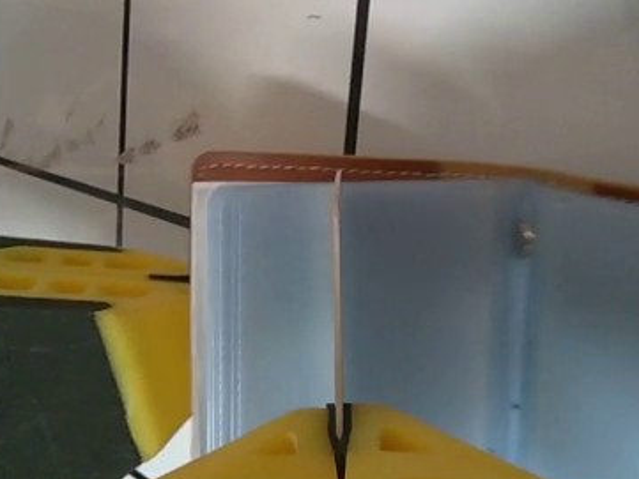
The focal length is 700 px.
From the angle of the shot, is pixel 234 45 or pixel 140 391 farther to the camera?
pixel 234 45

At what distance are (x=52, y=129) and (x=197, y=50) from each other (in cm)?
9.2

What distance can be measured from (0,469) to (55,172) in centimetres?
15.3

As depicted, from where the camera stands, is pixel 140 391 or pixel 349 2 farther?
pixel 349 2

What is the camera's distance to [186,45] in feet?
0.699

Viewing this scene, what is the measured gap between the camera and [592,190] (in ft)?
0.453

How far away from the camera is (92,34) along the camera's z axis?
9.65 inches

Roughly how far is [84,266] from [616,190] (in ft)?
0.400

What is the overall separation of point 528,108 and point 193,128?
0.110 metres

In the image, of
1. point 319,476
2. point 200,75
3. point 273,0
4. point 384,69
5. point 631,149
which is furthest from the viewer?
point 200,75

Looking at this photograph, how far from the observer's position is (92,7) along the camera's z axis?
0.243 m

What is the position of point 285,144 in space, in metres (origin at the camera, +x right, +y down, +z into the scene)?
(-0.009, -0.026, 0.191)

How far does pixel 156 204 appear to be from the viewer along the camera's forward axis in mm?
234

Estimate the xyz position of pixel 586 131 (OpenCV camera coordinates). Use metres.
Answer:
(0.053, -0.022, 0.137)

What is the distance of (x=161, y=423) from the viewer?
0.152m

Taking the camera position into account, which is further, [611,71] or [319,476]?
[611,71]

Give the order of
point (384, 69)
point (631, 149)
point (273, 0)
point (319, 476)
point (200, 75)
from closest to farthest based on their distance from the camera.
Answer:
point (319, 476)
point (631, 149)
point (384, 69)
point (273, 0)
point (200, 75)

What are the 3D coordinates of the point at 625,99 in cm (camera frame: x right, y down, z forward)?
(5.9, -2.7, 13.2)

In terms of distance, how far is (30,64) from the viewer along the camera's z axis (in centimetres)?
27.6

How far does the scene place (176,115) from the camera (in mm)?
221

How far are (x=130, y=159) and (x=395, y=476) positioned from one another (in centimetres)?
19.0

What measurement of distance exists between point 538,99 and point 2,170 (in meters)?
0.243

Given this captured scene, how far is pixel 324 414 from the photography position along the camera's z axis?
88 millimetres
